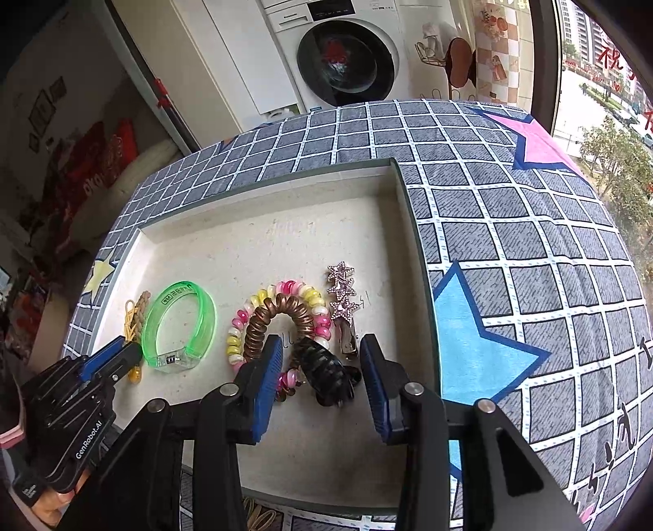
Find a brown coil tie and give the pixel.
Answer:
(281, 315)

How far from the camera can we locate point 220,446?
0.160 ft

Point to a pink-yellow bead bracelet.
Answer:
[285, 290]

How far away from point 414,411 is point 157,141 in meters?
1.539

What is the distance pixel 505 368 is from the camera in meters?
0.105

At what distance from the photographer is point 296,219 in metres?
0.204

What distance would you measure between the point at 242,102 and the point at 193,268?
3.941 ft

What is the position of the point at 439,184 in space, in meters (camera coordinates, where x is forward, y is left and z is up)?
(0.185, -0.102, 0.080)

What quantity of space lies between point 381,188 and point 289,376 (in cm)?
15.1

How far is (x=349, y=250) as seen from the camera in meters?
0.173

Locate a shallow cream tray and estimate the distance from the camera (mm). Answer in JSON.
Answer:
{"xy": [260, 245], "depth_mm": 200}

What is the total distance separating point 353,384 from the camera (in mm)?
122

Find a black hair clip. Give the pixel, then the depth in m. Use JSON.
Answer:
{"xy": [327, 372], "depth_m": 0.108}

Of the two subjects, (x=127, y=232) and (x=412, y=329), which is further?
(x=127, y=232)

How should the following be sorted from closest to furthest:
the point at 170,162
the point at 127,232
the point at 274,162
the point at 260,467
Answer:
the point at 260,467, the point at 274,162, the point at 127,232, the point at 170,162

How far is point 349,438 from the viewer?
0.111 metres

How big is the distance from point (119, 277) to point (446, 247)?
0.314 metres

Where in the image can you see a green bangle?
(179, 323)

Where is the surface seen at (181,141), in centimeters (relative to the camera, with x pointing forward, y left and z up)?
(100.4, 70.6, 70.6)

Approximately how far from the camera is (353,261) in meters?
0.166

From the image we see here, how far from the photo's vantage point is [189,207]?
221 mm

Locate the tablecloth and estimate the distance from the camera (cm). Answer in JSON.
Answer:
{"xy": [510, 229], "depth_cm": 14.4}

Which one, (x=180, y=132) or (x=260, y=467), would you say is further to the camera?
(x=180, y=132)
